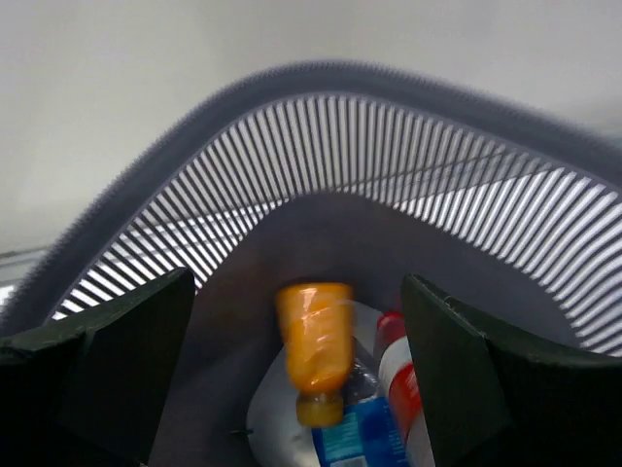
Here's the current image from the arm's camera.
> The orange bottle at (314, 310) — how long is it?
That's around 10.3 cm.
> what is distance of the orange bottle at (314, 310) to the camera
Roughly 29.7 cm from the viewpoint.
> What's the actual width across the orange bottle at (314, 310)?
That'd be about 5.1 cm.
